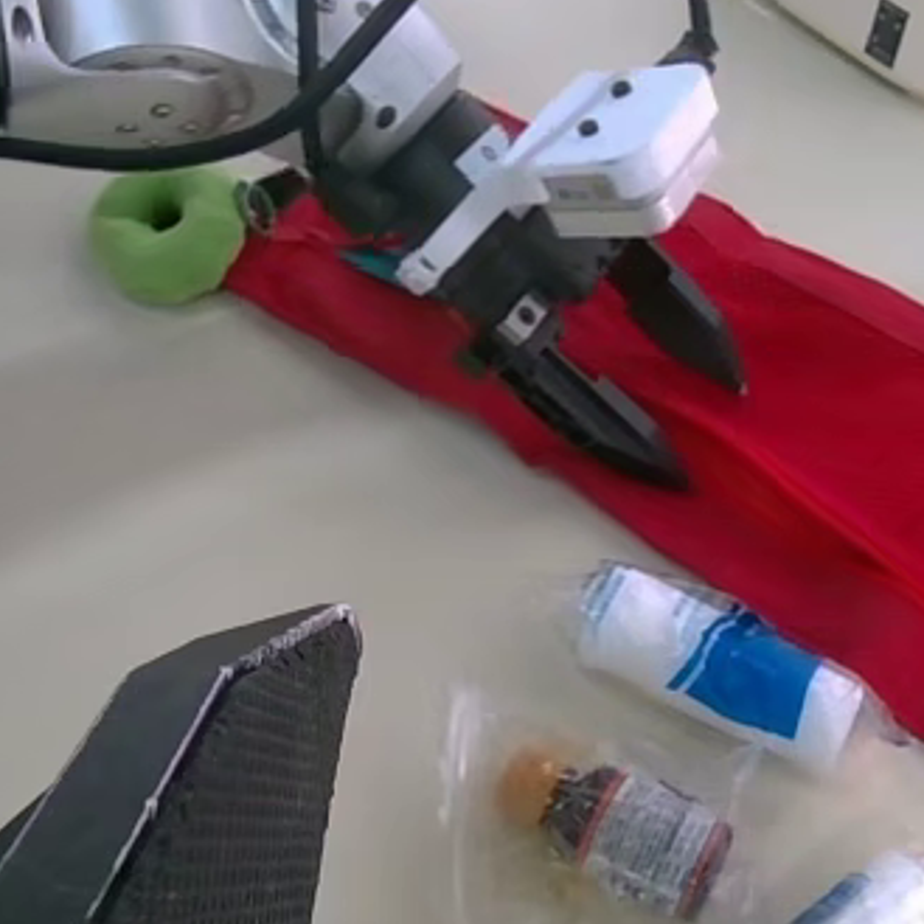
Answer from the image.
Question: Does the plastic packet at (675, 638) appear somewhere other than right of the photo's centre?
Answer: no

Question: Should someone behind the camera, looking the same way, grab the bottle at (633, 832) with their left or right hand if they want to reach across their body?
Answer: left

